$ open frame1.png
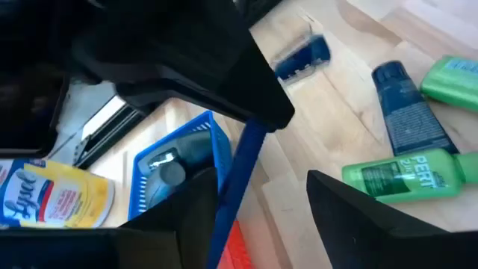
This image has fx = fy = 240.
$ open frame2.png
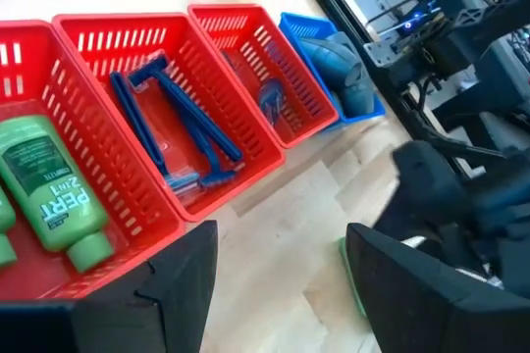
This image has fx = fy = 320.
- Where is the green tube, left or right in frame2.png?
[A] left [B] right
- [A] left
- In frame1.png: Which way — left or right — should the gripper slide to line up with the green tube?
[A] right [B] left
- [A] right
